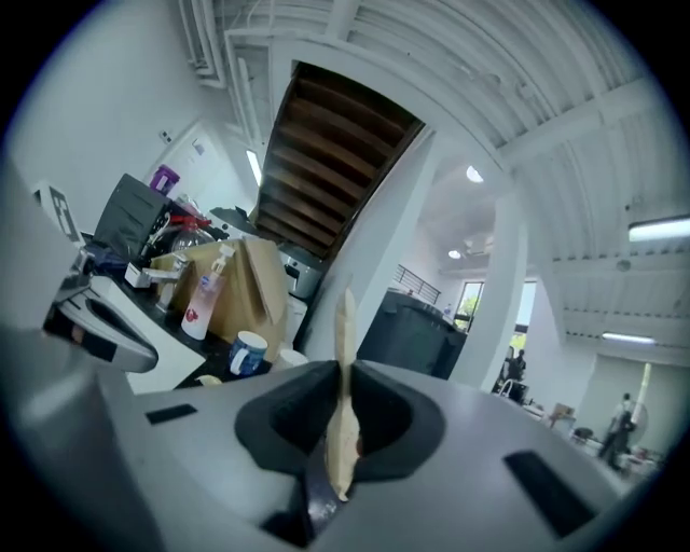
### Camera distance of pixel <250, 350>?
11.8 inches

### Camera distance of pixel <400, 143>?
49.0 inches

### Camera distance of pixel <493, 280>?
37.7 inches

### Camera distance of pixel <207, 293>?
13.0 inches

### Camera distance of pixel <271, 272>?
21.3 inches

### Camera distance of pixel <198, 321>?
12.5 inches

